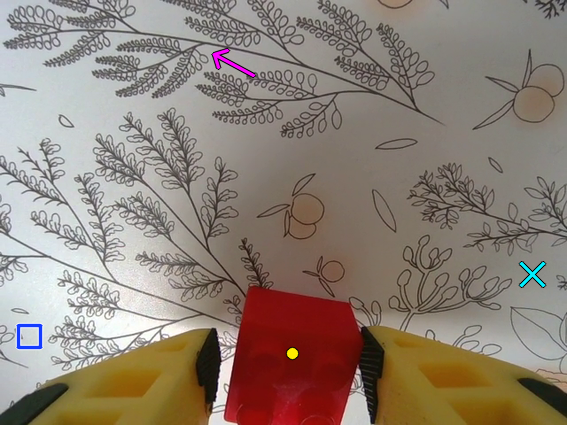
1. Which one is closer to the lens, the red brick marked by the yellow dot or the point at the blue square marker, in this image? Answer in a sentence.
Of the red brick marked by the yellow dot and the point at the blue square marker, the lower depth value goes to the red brick marked by the yellow dot.
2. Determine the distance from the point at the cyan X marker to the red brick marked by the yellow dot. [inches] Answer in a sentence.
The segment joining the point at the cyan X marker and the red brick marked by the yellow dot has a length of 3.0 inches.
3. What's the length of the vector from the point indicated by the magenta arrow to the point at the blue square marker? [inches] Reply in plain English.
Straight-line distance, the point indicated by the magenta arrow to the point at the blue square marker: 4.0 inches.
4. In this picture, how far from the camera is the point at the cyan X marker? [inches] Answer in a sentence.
The distance between the camera and the point at the cyan X marker comes out to 4.0 inches.
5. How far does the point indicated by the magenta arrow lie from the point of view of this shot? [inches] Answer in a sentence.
From the viewpoint of this photo, the point indicated by the magenta arrow is 3.4 inches away.
